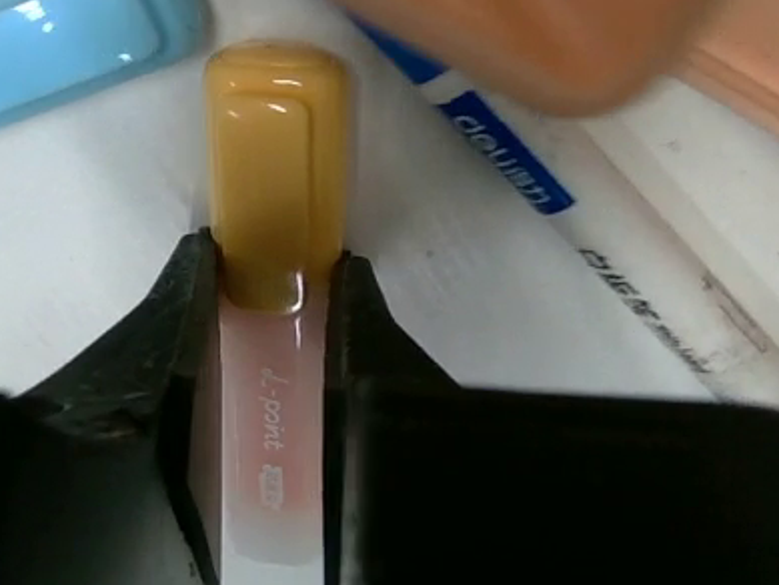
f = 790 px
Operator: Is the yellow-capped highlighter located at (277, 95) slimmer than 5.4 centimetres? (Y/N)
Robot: Y
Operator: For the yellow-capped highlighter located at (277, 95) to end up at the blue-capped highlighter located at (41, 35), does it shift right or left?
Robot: Left
